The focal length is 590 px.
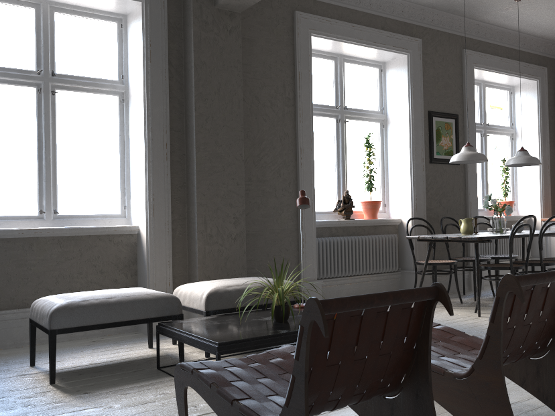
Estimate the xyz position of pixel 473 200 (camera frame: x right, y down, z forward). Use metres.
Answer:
(2.42, -0.09, 7.20)

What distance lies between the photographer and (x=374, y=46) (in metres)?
6.39

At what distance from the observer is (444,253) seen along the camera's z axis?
693 cm

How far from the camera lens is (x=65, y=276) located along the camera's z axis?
4.85 m

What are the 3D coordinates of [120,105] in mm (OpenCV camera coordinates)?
(-1375, -900, 5310)

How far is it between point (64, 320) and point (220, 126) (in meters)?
2.24

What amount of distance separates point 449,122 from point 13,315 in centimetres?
506

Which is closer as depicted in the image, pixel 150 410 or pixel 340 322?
pixel 340 322

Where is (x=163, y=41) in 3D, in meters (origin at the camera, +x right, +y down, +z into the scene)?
(-0.96, -1.41, 5.09)

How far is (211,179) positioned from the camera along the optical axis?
5.10 m

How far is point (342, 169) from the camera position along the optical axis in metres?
6.61

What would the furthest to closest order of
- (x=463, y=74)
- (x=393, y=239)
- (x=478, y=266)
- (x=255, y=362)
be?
(x=463, y=74) → (x=393, y=239) → (x=478, y=266) → (x=255, y=362)

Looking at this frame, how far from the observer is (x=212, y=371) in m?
2.22

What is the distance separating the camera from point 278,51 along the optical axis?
5749 millimetres

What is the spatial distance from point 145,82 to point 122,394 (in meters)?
2.71

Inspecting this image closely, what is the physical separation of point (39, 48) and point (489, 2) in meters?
4.68

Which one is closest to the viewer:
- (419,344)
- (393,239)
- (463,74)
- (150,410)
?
(419,344)

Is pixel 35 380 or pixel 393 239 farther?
pixel 393 239

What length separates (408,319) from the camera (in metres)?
1.87

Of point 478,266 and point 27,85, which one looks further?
point 478,266

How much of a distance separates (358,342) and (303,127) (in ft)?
13.9

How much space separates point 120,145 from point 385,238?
303 cm

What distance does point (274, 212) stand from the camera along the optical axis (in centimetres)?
567
